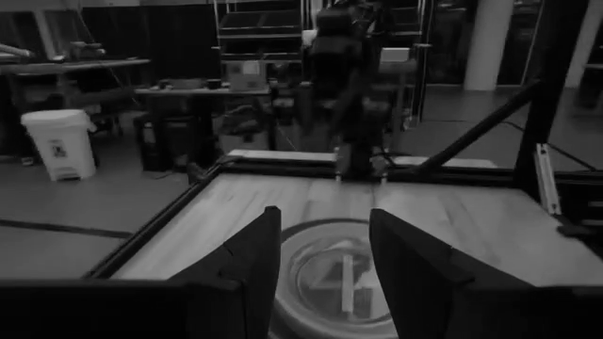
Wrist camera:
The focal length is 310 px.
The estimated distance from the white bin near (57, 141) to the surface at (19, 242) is 1.21 metres.
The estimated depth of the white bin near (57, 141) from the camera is 2.97 metres.
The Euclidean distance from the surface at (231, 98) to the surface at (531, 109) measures 2.79 metres.
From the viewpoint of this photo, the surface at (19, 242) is 2.16 metres away.
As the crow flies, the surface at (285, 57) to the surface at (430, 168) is 3.16 metres.
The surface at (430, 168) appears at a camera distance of 0.72 metres.
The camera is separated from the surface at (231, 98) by 3.07 metres.
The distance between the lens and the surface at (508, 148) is 3.37 metres.
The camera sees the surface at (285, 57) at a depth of 3.53 metres.
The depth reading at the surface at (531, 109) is 0.63 metres.
